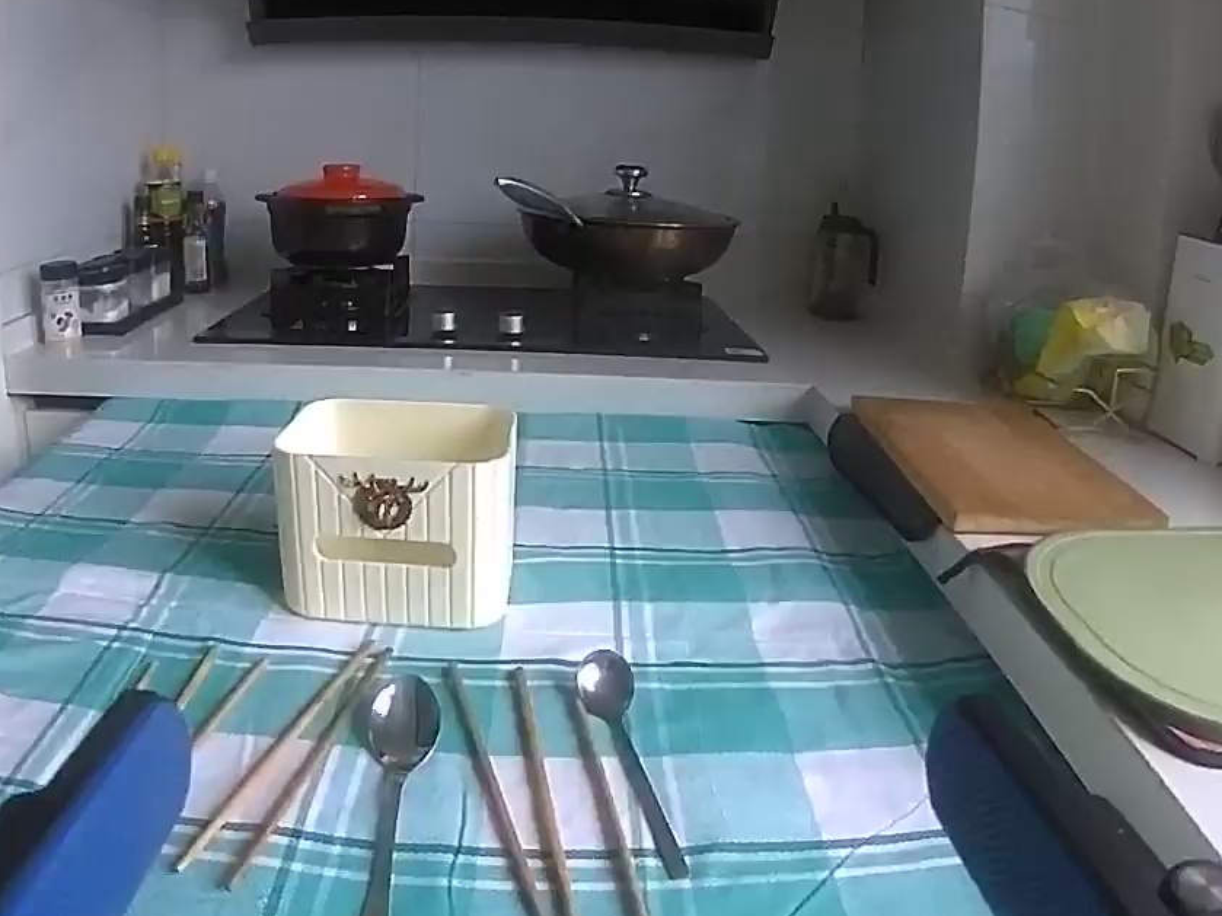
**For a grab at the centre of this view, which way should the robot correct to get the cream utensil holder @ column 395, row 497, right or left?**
left

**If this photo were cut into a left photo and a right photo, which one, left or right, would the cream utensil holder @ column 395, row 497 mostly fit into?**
left

